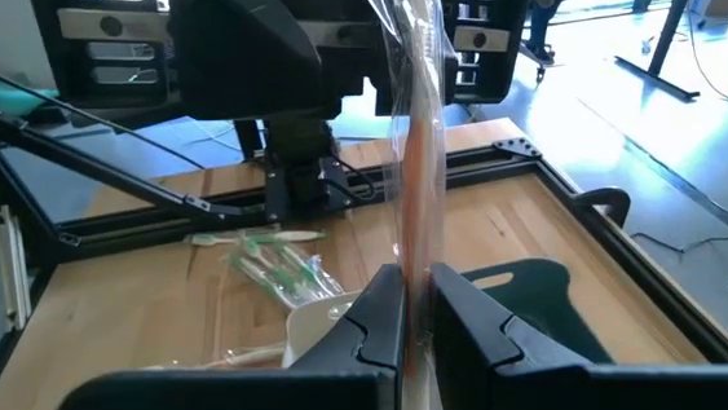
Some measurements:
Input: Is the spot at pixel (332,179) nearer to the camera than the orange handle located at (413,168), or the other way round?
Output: That's the orange handle located at (413,168).
